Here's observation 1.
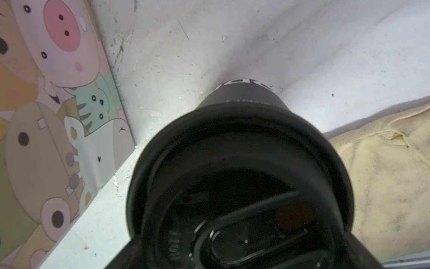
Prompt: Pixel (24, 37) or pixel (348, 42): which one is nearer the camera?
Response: Pixel (24, 37), by the look of it.

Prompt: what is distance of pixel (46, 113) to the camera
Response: It's about 13.8 centimeters away.

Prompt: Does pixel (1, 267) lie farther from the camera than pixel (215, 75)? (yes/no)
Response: no

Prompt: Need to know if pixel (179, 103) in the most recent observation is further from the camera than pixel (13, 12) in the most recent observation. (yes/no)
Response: yes

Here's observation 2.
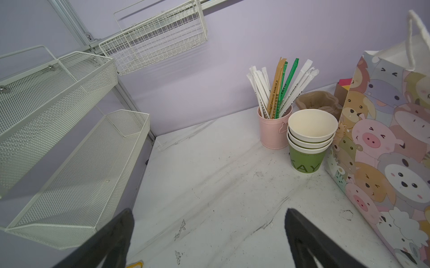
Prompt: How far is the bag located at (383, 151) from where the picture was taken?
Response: It's 22.0 centimeters away.

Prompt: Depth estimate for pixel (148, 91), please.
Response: Its depth is about 64.0 centimeters.

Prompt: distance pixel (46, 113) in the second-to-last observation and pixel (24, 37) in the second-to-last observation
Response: They're about 3.6 centimeters apart.

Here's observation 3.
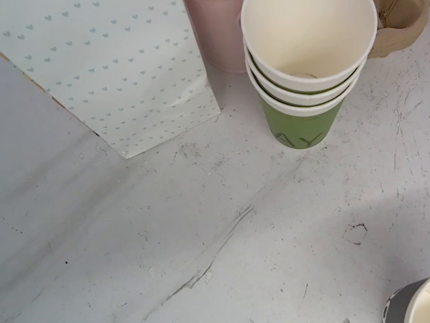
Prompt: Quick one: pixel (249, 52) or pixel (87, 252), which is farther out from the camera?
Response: Pixel (87, 252) is deeper.

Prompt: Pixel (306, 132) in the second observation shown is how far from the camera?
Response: The depth is 35.8 centimeters.

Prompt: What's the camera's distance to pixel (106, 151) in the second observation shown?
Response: About 46.6 centimeters.

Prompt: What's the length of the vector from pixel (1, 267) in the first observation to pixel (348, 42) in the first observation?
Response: Looks like 21.7 centimeters.

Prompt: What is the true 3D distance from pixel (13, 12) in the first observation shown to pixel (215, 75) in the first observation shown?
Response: They're about 12.0 centimeters apart.

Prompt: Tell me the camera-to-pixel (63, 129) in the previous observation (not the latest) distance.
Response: 26.5 centimeters, roughly.

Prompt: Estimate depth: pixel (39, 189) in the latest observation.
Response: Pixel (39, 189) in the latest observation sits about 38.6 centimeters away.

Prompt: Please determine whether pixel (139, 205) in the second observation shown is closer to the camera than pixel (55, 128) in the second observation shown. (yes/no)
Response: no

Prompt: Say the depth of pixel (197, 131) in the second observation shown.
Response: 66.4 centimeters from the camera.

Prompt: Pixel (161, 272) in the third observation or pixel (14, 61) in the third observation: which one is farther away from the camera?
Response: Pixel (161, 272) in the third observation is farther.

